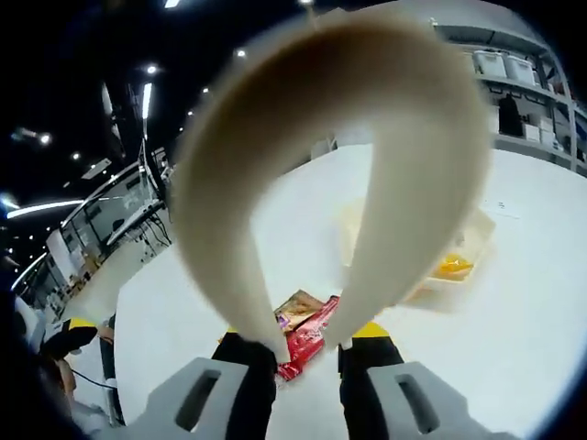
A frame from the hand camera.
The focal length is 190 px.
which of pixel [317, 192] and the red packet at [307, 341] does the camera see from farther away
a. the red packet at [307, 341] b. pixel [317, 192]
b
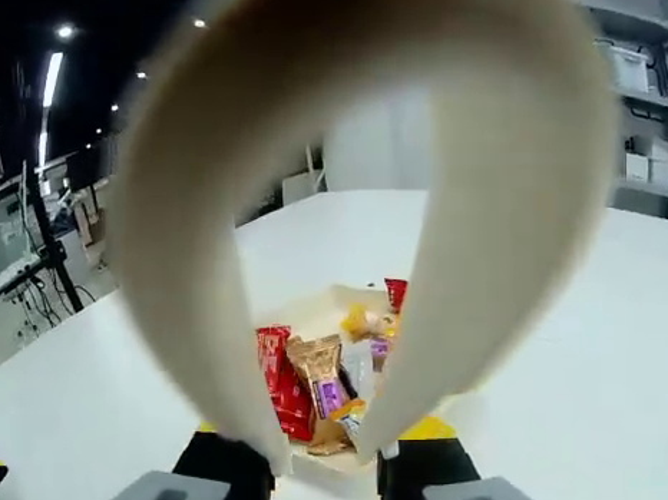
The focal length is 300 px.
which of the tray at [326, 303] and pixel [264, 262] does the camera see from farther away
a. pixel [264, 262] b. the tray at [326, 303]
a
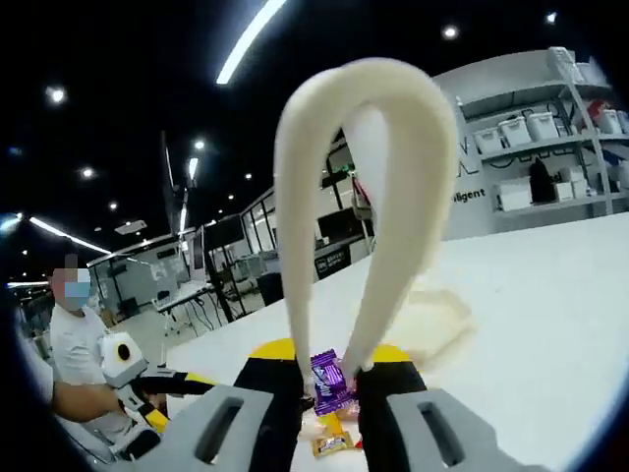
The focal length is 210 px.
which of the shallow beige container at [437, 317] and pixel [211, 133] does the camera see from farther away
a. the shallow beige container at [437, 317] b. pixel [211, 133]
b
